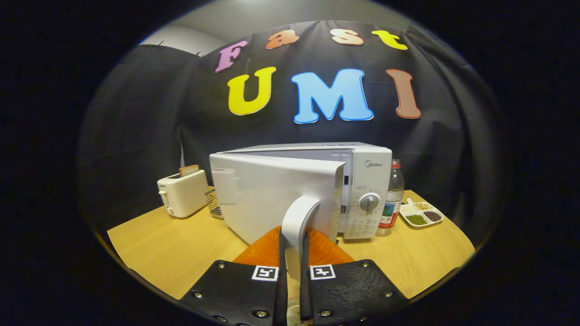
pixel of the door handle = (x=297, y=226)
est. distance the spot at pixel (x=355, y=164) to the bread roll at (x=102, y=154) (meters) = no bread roll in this image
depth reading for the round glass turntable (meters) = round glass turntable not visible
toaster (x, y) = (x=183, y=194)
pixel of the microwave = (x=367, y=181)
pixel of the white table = white table not visible
